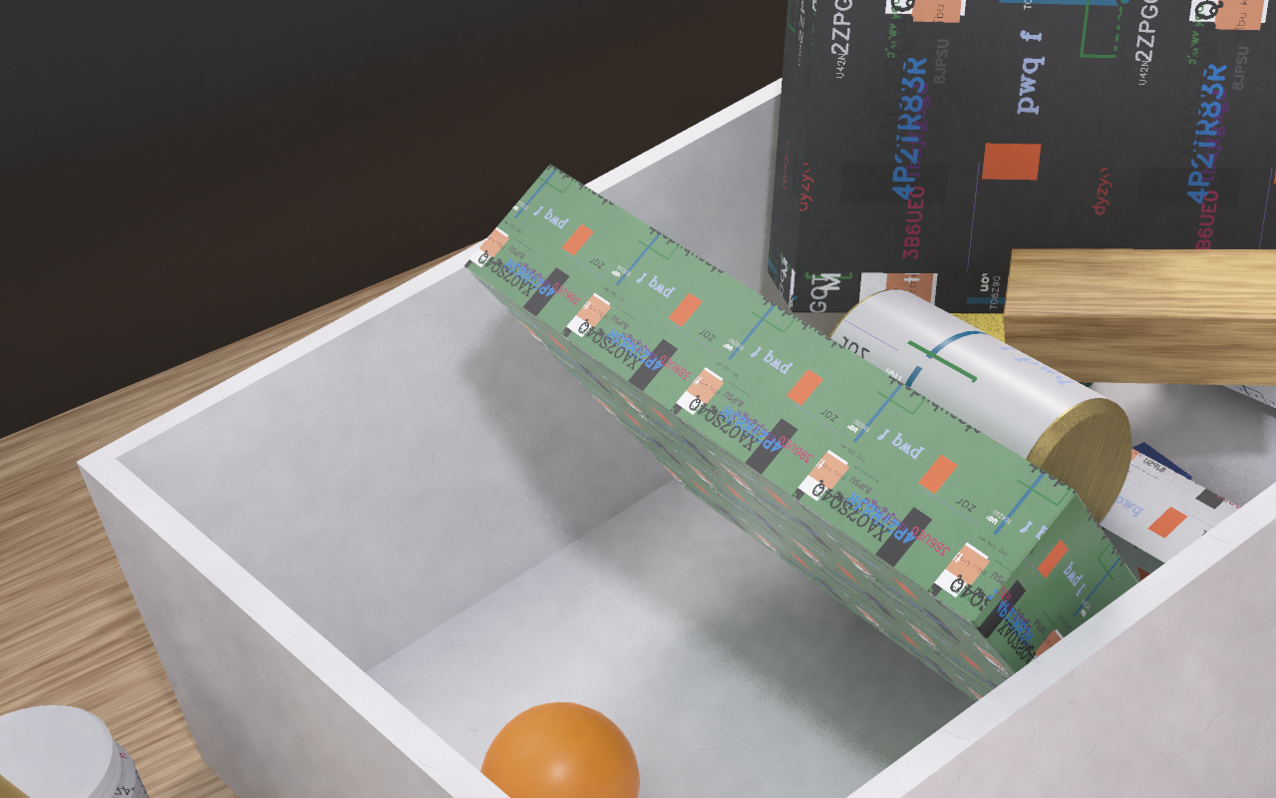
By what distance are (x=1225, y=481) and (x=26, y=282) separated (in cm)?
66.4

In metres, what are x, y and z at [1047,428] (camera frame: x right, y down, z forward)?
(0.154, 0.011, 0.836)

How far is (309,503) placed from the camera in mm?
978

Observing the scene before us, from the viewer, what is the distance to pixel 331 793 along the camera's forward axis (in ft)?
2.74

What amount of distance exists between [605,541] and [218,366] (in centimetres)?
33.2

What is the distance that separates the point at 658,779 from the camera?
36.72 inches

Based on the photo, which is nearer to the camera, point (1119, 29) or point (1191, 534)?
point (1191, 534)

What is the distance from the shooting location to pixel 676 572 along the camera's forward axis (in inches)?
41.19

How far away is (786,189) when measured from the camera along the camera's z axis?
1.01 m

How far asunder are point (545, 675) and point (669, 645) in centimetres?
5.8

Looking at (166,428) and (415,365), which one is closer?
(166,428)

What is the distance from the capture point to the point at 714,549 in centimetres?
105.5

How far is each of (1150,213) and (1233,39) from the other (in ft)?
0.28

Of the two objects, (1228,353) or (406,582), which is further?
(406,582)

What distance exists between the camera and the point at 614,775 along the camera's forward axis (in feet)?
2.87

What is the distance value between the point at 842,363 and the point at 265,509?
1.042 ft

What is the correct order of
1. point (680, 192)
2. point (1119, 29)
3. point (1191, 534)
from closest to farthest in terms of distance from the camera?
point (1191, 534), point (1119, 29), point (680, 192)

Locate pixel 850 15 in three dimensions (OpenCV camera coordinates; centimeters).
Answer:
(9.1, -16.4, 94.9)

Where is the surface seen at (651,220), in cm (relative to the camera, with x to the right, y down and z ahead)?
(0.6, -8.4, 104.1)

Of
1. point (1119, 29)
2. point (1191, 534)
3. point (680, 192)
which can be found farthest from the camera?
point (680, 192)

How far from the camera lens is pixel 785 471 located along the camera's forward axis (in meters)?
0.75

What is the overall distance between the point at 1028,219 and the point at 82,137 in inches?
21.19

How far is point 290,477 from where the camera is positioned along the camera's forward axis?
3.173ft
